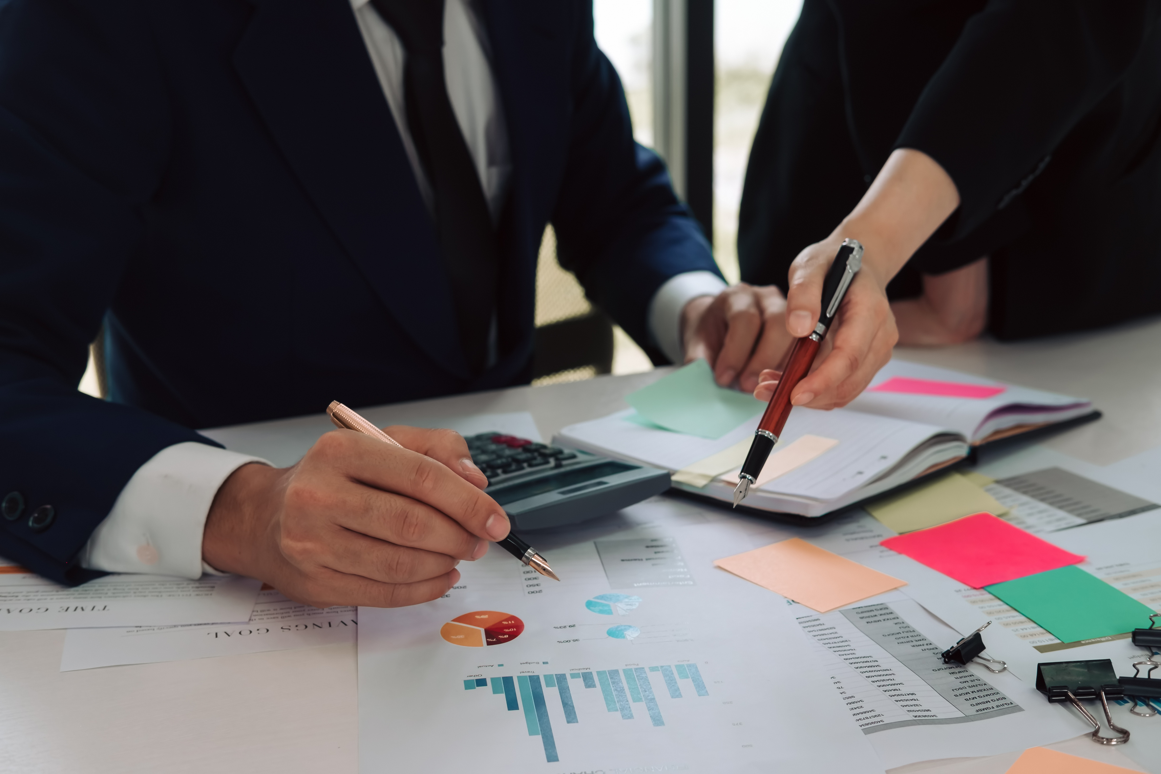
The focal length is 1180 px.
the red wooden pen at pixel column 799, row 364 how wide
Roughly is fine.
1cm.
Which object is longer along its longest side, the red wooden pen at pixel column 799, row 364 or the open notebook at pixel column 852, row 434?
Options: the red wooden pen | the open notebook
the open notebook
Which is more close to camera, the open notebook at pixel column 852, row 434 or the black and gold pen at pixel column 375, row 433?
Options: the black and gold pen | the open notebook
the black and gold pen
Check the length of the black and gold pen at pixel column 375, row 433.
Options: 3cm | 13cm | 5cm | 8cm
13cm
